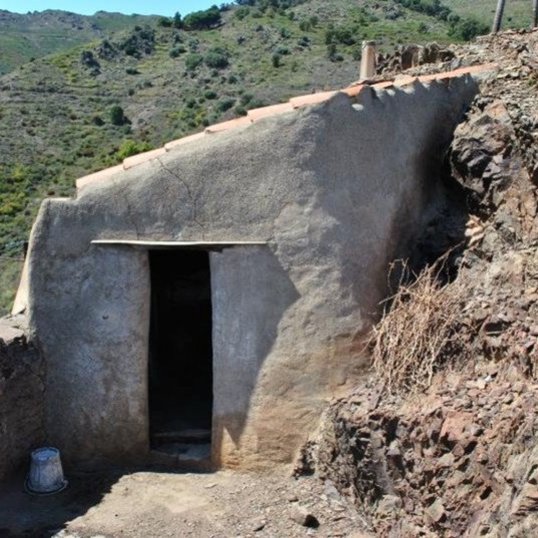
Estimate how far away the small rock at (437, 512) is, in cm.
490.6
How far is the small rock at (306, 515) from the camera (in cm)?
579.7
